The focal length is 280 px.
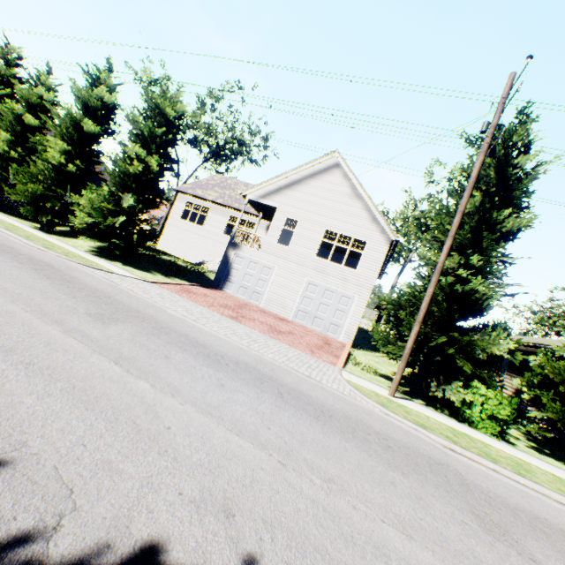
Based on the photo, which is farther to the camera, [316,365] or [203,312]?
[203,312]

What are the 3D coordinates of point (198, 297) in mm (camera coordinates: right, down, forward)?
(-4388, 804, 14703)

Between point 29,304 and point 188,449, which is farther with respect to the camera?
point 29,304

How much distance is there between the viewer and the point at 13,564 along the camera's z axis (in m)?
1.66

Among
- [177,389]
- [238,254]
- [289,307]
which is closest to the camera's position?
[177,389]

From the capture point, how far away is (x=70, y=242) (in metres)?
16.7

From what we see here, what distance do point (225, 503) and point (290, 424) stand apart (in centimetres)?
225

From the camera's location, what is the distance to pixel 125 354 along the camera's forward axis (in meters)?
4.99

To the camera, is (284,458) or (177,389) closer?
(284,458)

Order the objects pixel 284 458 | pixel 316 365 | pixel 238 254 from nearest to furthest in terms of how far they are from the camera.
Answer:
pixel 284 458, pixel 316 365, pixel 238 254

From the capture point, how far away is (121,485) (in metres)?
2.43

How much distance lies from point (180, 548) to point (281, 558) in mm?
843

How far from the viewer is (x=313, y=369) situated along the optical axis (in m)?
9.24

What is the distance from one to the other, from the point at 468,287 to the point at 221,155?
1479 inches

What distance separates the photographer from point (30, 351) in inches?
154

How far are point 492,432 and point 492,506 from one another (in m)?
5.99

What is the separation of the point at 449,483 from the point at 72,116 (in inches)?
965

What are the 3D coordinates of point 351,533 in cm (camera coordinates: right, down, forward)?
(71, 259, 291)

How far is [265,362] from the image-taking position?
7.88m

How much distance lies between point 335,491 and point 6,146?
2768cm

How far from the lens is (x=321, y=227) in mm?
18297

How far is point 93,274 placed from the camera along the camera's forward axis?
1069 cm

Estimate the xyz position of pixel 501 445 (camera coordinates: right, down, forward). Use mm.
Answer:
(6856, 5090, 8828)
